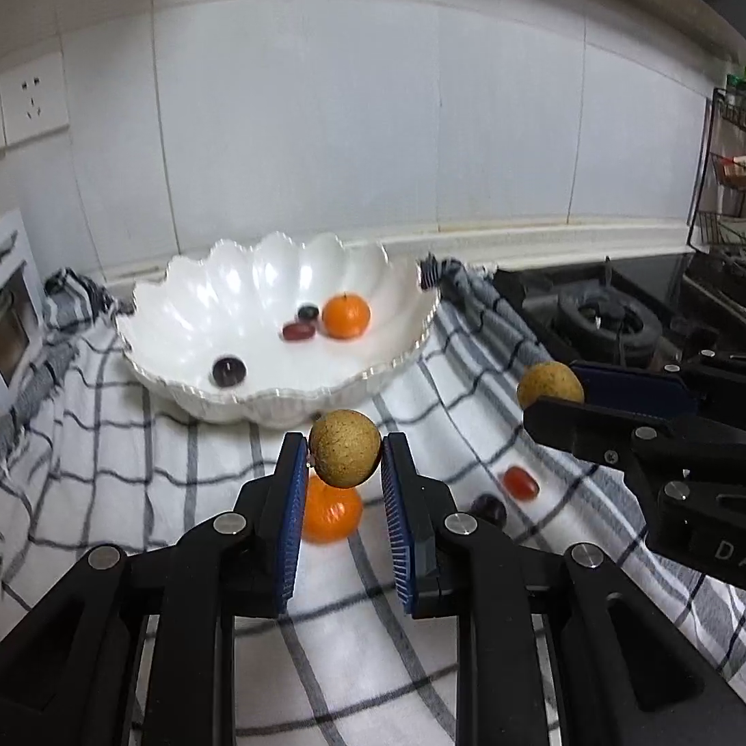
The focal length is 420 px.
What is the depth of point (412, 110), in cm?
45.7
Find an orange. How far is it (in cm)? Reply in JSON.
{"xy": [347, 315], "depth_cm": 39.6}
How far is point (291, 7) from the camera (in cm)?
35.3
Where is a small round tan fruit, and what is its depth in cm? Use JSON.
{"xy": [342, 442], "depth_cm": 11.2}
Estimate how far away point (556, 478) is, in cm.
25.8
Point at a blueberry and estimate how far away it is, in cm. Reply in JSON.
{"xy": [229, 370], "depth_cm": 34.3}
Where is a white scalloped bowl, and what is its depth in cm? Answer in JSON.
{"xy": [229, 303], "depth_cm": 44.5}
